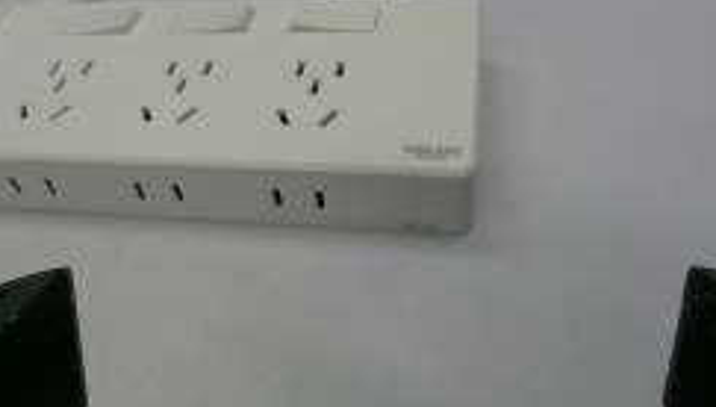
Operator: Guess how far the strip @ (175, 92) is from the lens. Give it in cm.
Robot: 20.2 cm
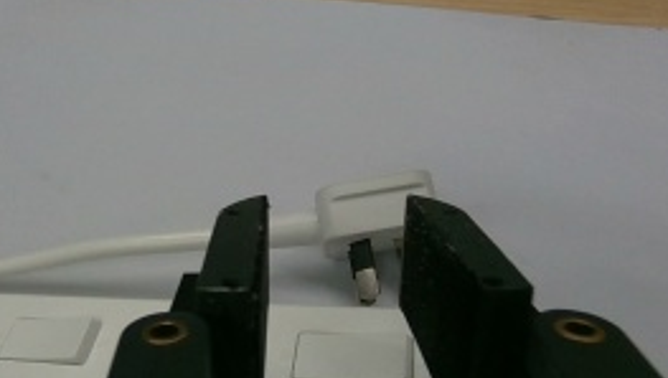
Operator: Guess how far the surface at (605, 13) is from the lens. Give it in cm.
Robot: 31.2 cm
